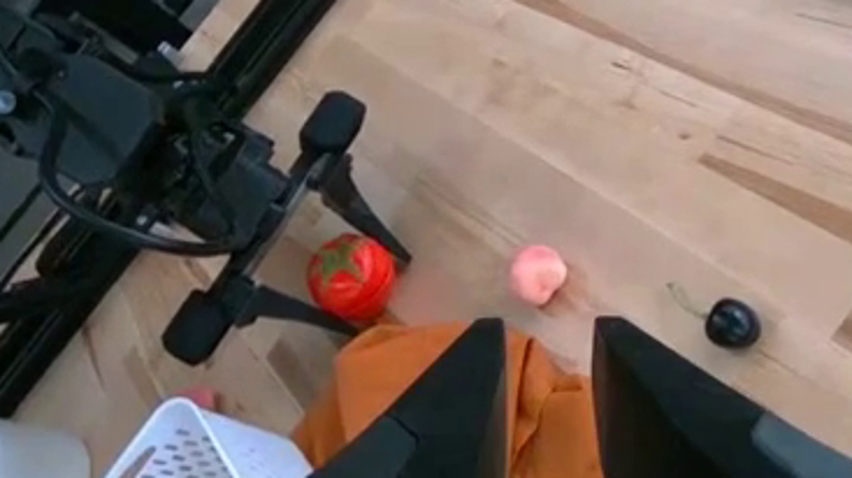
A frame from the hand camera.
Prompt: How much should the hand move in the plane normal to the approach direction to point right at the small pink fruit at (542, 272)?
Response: 2.0 centimeters to the right and 11.9 centimeters down

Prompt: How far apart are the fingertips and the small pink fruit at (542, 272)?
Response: ~30.9 centimeters

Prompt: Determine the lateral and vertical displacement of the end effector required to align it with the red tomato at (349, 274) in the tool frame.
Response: 9.6 centimeters to the left and 14.1 centimeters down

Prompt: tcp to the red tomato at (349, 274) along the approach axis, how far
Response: ~32.9 centimeters

